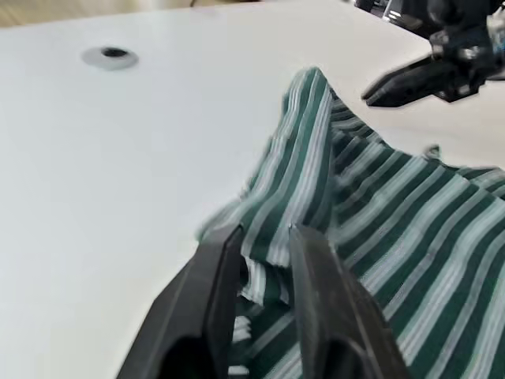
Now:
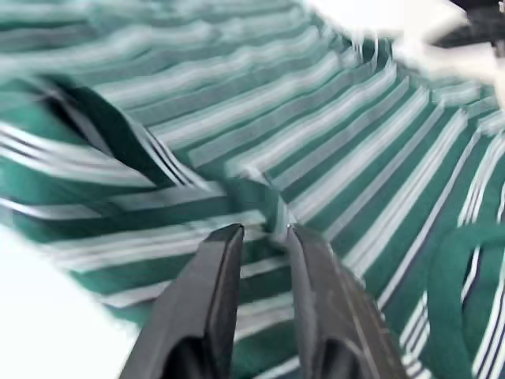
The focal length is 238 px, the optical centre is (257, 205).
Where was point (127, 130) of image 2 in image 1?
hidden
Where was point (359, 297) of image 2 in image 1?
on the gripper
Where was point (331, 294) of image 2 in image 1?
on the gripper
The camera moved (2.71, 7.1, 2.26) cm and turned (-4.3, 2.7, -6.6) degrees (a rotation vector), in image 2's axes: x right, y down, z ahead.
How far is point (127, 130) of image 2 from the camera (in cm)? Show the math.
In image 1: hidden, so can't triangulate
Depth by eye ~ 13.3 cm
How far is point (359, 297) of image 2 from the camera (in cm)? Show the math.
In image 1: it moves with the camera, so can't triangulate
Depth by eye ~ 6.1 cm
